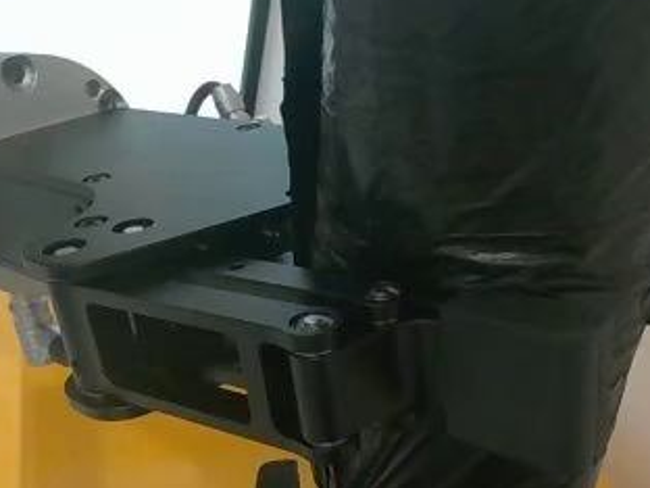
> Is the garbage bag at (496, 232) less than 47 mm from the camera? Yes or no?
no
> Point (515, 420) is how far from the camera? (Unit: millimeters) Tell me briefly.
Close to 96 mm.
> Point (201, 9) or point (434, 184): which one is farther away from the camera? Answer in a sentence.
Point (201, 9) is the farther one.
